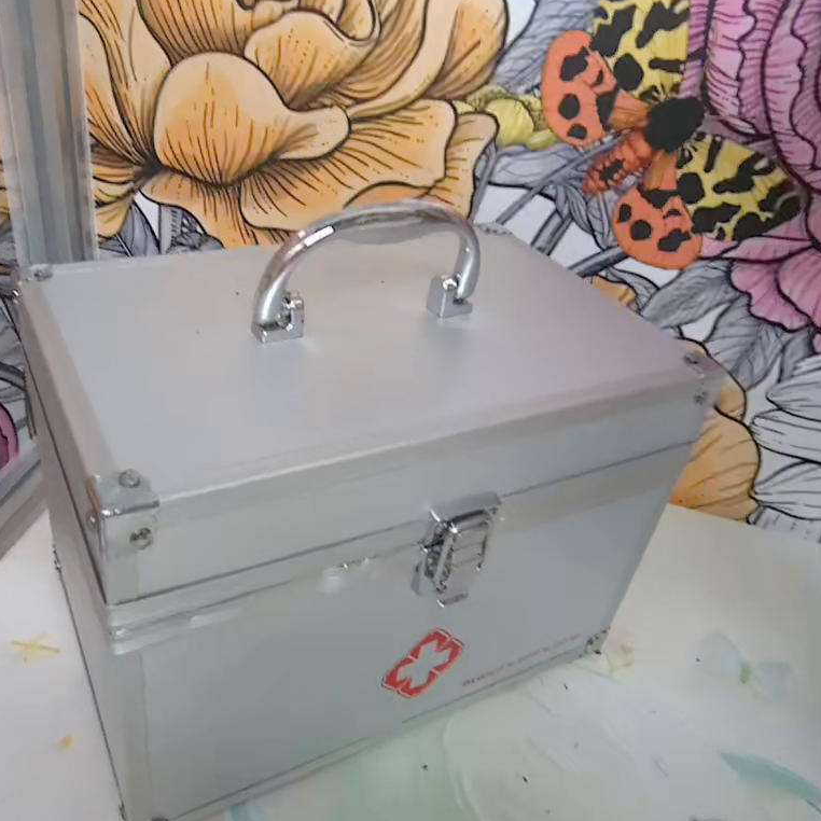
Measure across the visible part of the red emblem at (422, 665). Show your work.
True span ~ 3.2 cm
Opposite edges: (396, 692), (452, 636)
Span in pixels = sqrt((452 - 396)**2 + (692 - 636)**2) = 79 px
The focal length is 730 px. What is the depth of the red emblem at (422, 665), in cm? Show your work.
Distance = focal length * true span / span in pixels = 730 * 3.2 / 79 = 29.6 cm
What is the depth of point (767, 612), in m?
0.420
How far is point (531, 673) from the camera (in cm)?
35.8
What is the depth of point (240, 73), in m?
0.421
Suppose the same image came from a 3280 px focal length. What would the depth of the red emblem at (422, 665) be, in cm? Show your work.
Distance = focal length * true span / span in pixels = 3280 * 3.2 / 79 = 132.9 cm
